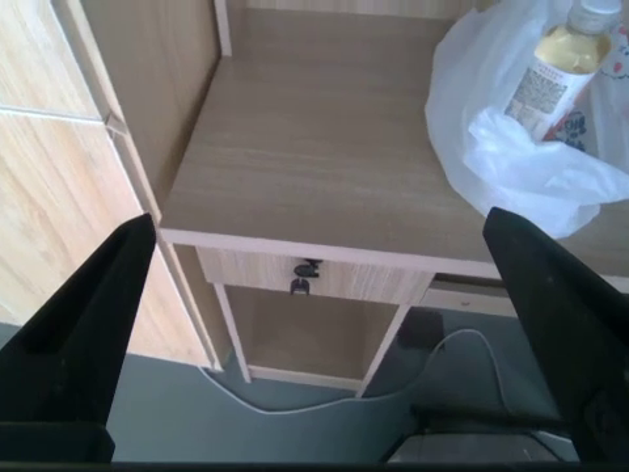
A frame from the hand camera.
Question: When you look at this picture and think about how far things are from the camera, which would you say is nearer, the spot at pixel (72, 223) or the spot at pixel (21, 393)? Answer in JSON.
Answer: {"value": "spot at pixel (21, 393)"}

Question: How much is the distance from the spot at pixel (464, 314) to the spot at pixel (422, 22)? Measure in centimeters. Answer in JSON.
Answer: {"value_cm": 77}

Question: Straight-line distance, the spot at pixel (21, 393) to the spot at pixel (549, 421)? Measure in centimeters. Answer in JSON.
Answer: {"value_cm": 124}

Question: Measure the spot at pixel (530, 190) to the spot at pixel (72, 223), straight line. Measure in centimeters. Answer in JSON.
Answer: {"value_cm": 54}

